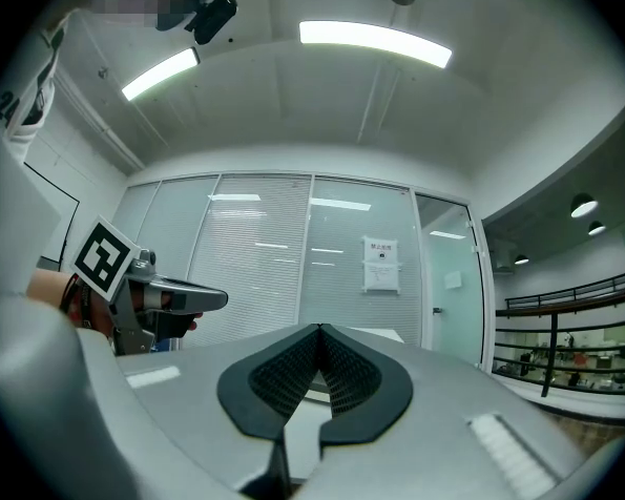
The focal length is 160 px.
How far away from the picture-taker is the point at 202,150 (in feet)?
5.75

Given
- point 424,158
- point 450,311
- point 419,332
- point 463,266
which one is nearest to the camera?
point 419,332

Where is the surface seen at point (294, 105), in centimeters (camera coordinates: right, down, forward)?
(-26.2, -191.2, 165.7)

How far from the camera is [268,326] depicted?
3.774ft

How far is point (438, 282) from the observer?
4.480 feet

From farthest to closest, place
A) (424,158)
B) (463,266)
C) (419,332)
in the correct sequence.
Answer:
1. (424,158)
2. (463,266)
3. (419,332)

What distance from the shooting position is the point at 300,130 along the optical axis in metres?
1.75

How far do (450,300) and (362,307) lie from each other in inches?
48.11

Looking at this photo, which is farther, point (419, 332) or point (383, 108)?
point (383, 108)

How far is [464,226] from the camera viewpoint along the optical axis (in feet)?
4.70

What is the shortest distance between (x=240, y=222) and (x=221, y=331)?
983 mm

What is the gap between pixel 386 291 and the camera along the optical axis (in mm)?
1209

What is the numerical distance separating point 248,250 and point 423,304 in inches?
63.03

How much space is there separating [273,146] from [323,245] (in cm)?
138.5

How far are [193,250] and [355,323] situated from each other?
63.22 inches

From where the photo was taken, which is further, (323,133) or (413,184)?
(323,133)

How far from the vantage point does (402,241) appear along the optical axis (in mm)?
1329

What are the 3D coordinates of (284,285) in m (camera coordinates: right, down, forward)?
(-0.229, 0.283, 1.246)

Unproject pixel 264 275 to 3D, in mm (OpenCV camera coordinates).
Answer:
(-400, 212, 1273)

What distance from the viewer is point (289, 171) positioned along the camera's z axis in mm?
1552

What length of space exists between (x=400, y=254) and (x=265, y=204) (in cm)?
135.2

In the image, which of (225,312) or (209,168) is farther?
(209,168)

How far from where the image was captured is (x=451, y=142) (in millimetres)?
1627
